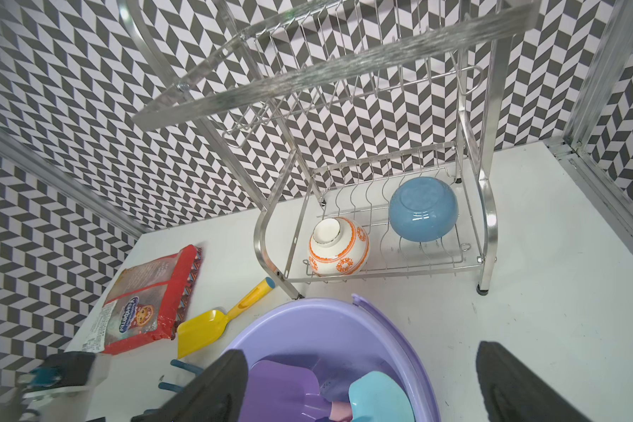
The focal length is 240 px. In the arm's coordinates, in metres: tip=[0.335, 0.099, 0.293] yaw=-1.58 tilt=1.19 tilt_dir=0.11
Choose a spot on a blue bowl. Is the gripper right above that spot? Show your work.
Blue bowl: at (424, 204)
Going straight down, the gripper lands at: (399, 402)
Error right in the image ≈ 0.065 m
Error up in the image ≈ 0.232 m
Image right, in the arm's axes = (cos(yaw), sin(yaw)) = (cos(-1.58), sin(-1.58)) = (-0.009, -1.000)
Image up, in the arm's axes = (-sin(yaw), cos(yaw)) = (1.000, -0.009)
Move = error right · image right + error up · image up = 0.065 · (-0.009, -1.000) + 0.232 · (1.000, -0.009) = (0.231, -0.067) m
Target = tip + move = (0.335, 0.099) + (0.231, -0.067) = (0.566, 0.032) m
Length of the move = √(0.231² + (-0.067)²) = 0.241 m
Lined up (within 0.02 m)? 0.241 ≥ 0.02, so no
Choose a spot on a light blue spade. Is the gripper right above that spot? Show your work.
Light blue spade: at (379, 399)
Going straight down, the gripper lands at: (399, 402)
Error right in the image ≈ -0.022 m
Error up in the image ≈ 0.004 m
Image right, in the arm's axes = (cos(yaw), sin(yaw)) = (cos(-1.58), sin(-1.58)) = (-0.009, -1.000)
Image up, in the arm's axes = (-sin(yaw), cos(yaw)) = (1.000, -0.009)
Move = error right · image right + error up · image up = -0.022 · (-0.009, -1.000) + 0.004 · (1.000, -0.009) = (0.004, 0.022) m
Target = tip + move = (0.335, 0.099) + (0.004, 0.022) = (0.339, 0.121) m
Length of the move = √(0.004² + 0.022²) = 0.022 m
Lined up (within 0.02 m)? 0.022 ≥ 0.02, so no
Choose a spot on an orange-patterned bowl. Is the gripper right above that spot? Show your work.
Orange-patterned bowl: at (339, 242)
Going straight down, the gripper lands at: (399, 402)
Error right in the image ≈ -0.069 m
Error up in the image ≈ 0.189 m
Image right, in the arm's axes = (cos(yaw), sin(yaw)) = (cos(-1.58), sin(-1.58)) = (-0.009, -1.000)
Image up, in the arm's axes = (-sin(yaw), cos(yaw)) = (1.000, -0.009)
Move = error right · image right + error up · image up = -0.069 · (-0.009, -1.000) + 0.189 · (1.000, -0.009) = (0.190, 0.067) m
Target = tip + move = (0.335, 0.099) + (0.190, 0.067) = (0.525, 0.166) m
Length of the move = √(0.190² + 0.067²) = 0.201 m
Lined up (within 0.02 m)? 0.201 ≥ 0.02, so no
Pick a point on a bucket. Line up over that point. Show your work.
Bucket: at (331, 337)
Going straight down, the gripper lands at: (399, 402)
Error right in the image ≈ -0.071 m
Error up in the image ≈ 0.058 m
Image right, in the arm's axes = (cos(yaw), sin(yaw)) = (cos(-1.58), sin(-1.58)) = (-0.009, -1.000)
Image up, in the arm's axes = (-sin(yaw), cos(yaw)) = (1.000, -0.009)
Move = error right · image right + error up · image up = -0.071 · (-0.009, -1.000) + 0.058 · (1.000, -0.009) = (0.059, 0.070) m
Target = tip + move = (0.335, 0.099) + (0.059, 0.070) = (0.394, 0.169) m
Length of the move = √(0.059² + 0.070²) = 0.092 m
Lined up before the move (within 0.02 m)? 0.092 ≥ 0.02, so no
